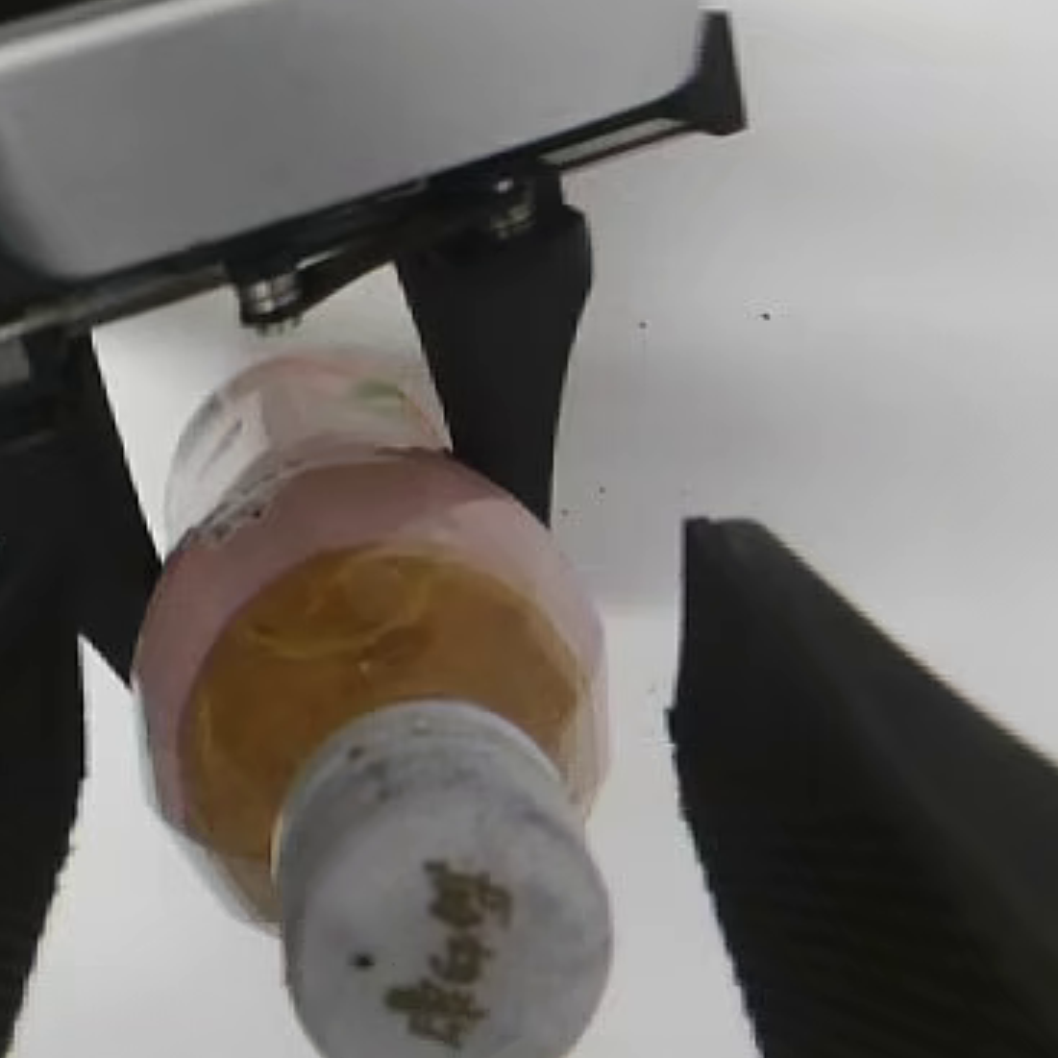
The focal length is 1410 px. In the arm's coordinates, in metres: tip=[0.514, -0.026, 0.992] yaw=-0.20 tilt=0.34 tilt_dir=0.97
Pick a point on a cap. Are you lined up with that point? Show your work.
Cap: at (439, 909)
Going straight down, the gripper lands at: (327, 498)
Gap right in the picture: about 0.002 m
Gap up in the picture: about -0.022 m
Picture right, in the arm's axes = (cos(yaw), sin(yaw)) = (cos(-0.20), sin(-0.20)) = (0.980, -0.199)
Picture up, in the arm's axes = (-sin(yaw), cos(yaw)) = (0.199, 0.980)
Move = gap right * picture right + gap up * picture up = 0.002 * (0.980, -0.199) + (-0.022) * (0.199, 0.980) = (-0.002, -0.022) m
Target = tip + move = (0.514, -0.026) + (-0.002, -0.022) = (0.512, -0.048) m
Distance to move = sqrt((-0.002)^2 + (-0.022)^2) = 0.022 m
Lined up (within 0.02 m)? 0.022 >= 0.02, so no
